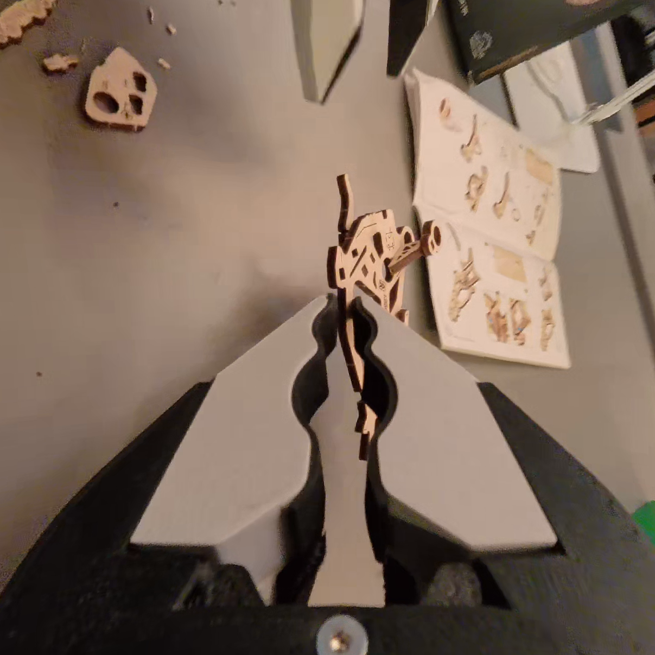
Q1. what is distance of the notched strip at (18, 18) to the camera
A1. In camera coordinates, the notched strip at (18, 18) has a depth of 6 in.

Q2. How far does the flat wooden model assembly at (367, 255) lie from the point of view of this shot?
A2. In camera coordinates, the flat wooden model assembly at (367, 255) has a depth of 6 in.

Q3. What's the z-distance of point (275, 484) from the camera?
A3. The depth at point (275, 484) is 3 in.

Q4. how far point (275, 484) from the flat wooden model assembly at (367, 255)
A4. The straight-line distance between point (275, 484) and the flat wooden model assembly at (367, 255) is 4 in.

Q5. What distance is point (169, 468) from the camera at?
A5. By my estimate, point (169, 468) is 3 in from the camera.

